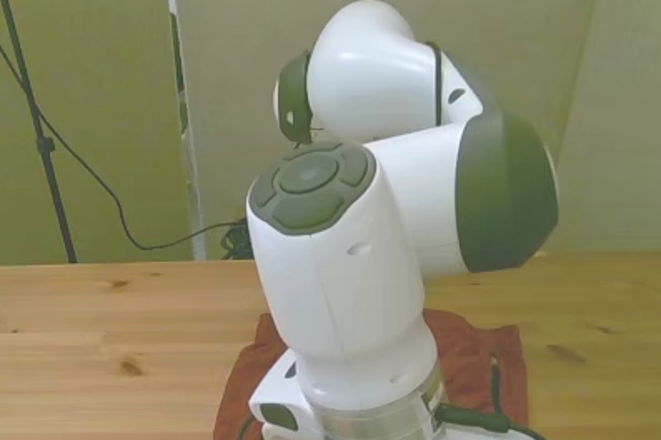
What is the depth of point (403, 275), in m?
0.347
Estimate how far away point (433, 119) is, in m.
0.526
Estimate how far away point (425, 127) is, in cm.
55.0
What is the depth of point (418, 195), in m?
0.394
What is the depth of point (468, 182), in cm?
38.4
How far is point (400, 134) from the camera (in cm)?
57.6
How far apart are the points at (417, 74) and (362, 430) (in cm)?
30.4
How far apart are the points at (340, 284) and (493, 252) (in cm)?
12.1
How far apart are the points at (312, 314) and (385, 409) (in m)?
0.077
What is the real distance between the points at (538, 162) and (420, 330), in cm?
12.1
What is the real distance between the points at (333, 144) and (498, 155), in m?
0.100
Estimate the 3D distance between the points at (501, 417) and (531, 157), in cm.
15.2
